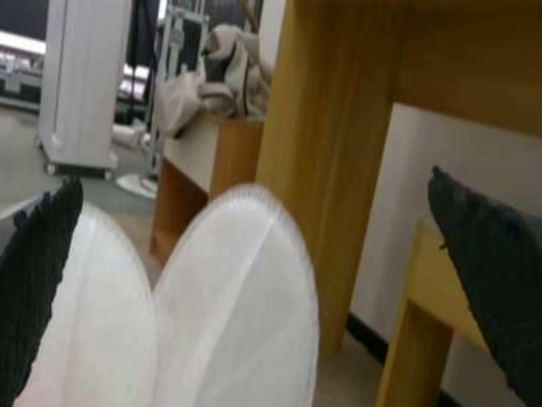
I want to know how far the spot at pixel x=310, y=34 is from the camera. In m, please. A rough figure will do. 1.0 meters
I want to know how far the spot at pixel x=391, y=148 is from the camera. In m, please. A rough figure will do. 1.3 meters
I want to know how far the spot at pixel x=220, y=8 is from the camera. In m, please. A rough figure will do. 2.7 meters
I want to know how far the spot at pixel x=424, y=324 is from the camera. In m, please. A rough figure will do. 1.0 meters
